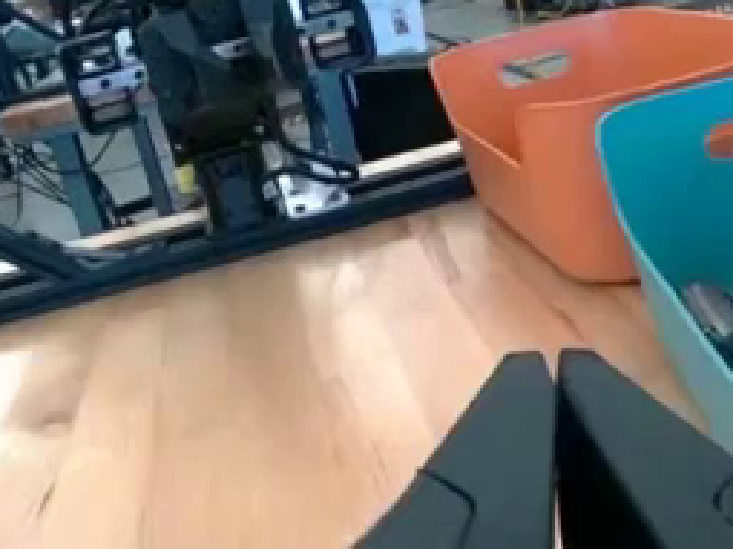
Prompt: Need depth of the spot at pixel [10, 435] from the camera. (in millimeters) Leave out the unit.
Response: 571

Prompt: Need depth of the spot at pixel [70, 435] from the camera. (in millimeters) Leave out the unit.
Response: 550

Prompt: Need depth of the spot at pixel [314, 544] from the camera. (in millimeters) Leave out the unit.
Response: 397

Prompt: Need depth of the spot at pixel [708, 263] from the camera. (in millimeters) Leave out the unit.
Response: 474

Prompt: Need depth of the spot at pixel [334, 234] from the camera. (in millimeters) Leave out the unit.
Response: 762

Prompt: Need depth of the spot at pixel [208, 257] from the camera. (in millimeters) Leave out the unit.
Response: 755

